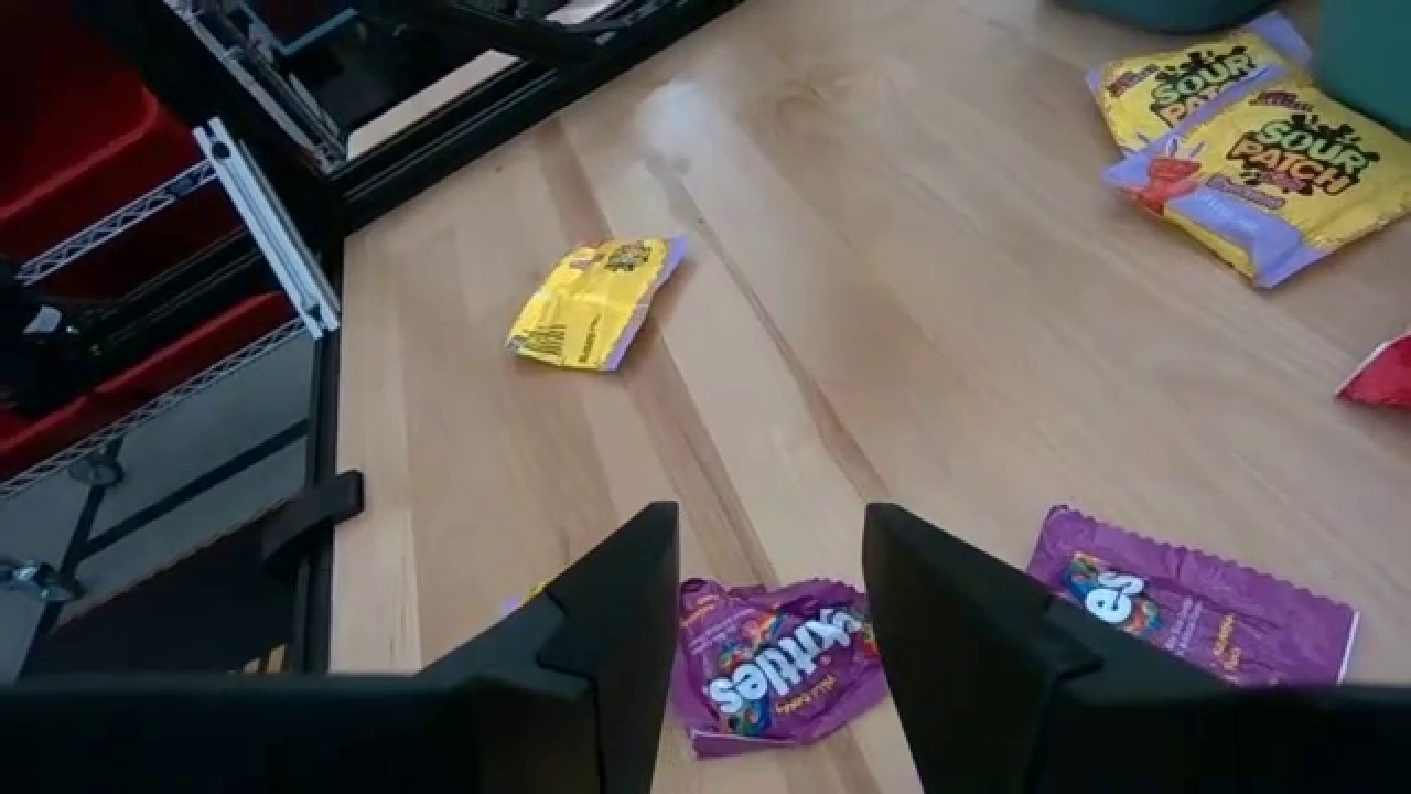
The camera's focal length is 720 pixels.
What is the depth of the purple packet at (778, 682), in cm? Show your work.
Physical span ≈ 4.5 cm
Edges: (778, 589), (778, 746)
Apparent span = 746 − 589 = 157 px
Depth = focal length × physical span ÷ apparent span = 720 × 4.5 ÷ 157 = 20.6 cm
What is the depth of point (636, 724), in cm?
7.2
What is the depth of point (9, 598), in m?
1.90
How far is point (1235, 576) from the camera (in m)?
0.19
